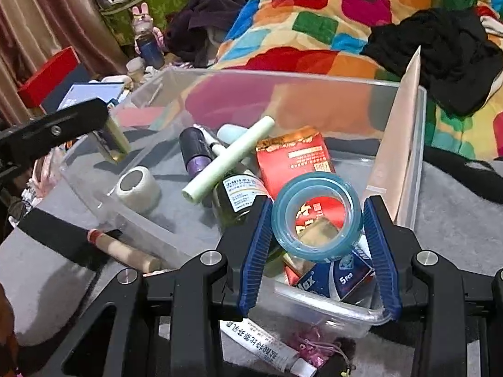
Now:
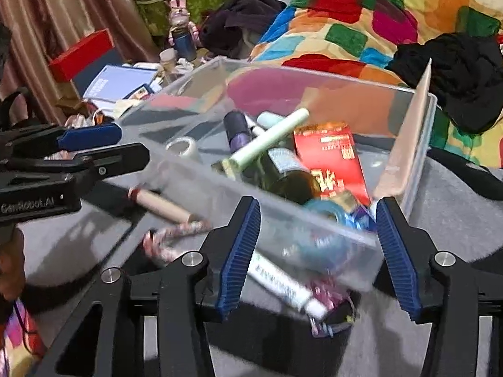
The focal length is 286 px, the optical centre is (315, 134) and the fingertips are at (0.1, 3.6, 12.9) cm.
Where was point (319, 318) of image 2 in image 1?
out of view
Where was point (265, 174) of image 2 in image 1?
[221, 209]
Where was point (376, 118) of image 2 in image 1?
[354, 116]
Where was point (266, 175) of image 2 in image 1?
[222, 209]
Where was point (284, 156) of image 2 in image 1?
[241, 186]
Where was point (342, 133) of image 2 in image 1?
[314, 144]
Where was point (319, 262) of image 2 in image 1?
[302, 308]
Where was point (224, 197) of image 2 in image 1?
[180, 243]
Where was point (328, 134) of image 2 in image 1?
[297, 148]
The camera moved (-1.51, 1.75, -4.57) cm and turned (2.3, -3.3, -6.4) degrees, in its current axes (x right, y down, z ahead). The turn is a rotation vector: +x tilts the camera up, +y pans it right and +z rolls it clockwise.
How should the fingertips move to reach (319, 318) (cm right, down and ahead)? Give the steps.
In image 1: out of view, so can't triangulate
Estimated depth ≈ 15.0 cm
Right of the camera ≈ 0.3 cm
Down from the camera ≈ 11.4 cm
From the fingertips = (right, down, depth) - fingertips = (0.3, 11.4, 15.0) - (0.1, 3.6, 12.9) = (0.2, 7.8, 2.1) cm
If I closed now, would that point be between the fingertips? no
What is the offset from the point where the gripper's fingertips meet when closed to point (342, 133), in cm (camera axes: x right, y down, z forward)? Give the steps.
In image 1: (314, 144)
Lens distortion: small
Without the rotation = (314, 144) rotated by (-2.3, 3.3, 6.4) degrees = (329, 156)
Disparity in y = 156 - 133 = 23 px
Pixels from centre = 156 - 134 = 22 px
Depth = (focal length × move down - pixels from centre × move ahead) / disparity = (286 × 1.75 - 22 × (-4.57)) / 23 = (500.5 - (-100.54)) / 23 = 601.04 / 23 = 26.1 cm
Right of the camera = (x - centre x) × depth / focal length = (342 - 315) × 26.1 / 286 = 2.5 cm
Down from the camera = (y - centre y) × depth / focal length = (133 - 134) × 26.1 / 286 = -0.1 cm
From the fingertips = (right, down, depth) - fingertips = (2.5, -0.1, 26.1) - (0.1, 3.6, 12.9) = (2.4, -3.7, 13.2) cm
If I closed now, would that point be between the fingertips? no
